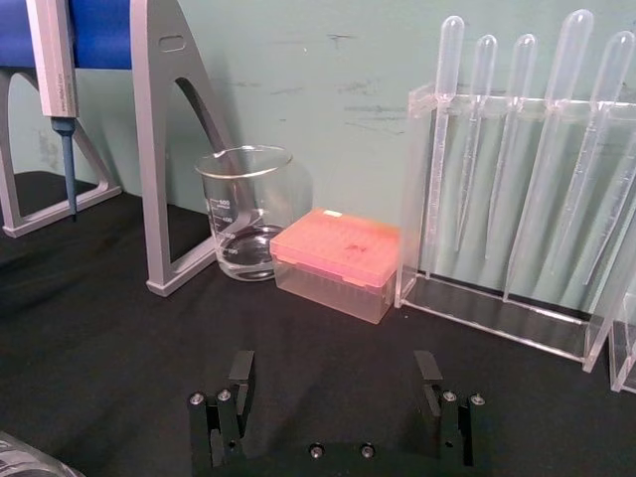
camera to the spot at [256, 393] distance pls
around 28.2 centimetres
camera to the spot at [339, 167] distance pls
around 40.0 centimetres
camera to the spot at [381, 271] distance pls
around 32.1 centimetres
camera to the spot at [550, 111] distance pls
around 23.9 centimetres
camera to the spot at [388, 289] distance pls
around 33.1 centimetres
